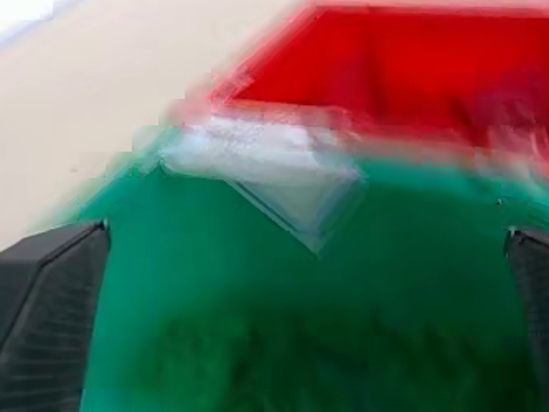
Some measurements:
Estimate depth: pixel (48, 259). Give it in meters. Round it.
0.08 meters

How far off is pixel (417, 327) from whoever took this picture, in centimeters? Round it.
23 centimeters

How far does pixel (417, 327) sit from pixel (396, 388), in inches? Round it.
1 inch

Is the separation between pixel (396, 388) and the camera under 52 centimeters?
yes

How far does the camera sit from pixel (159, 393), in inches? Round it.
9 inches

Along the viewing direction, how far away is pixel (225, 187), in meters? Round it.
0.23 meters

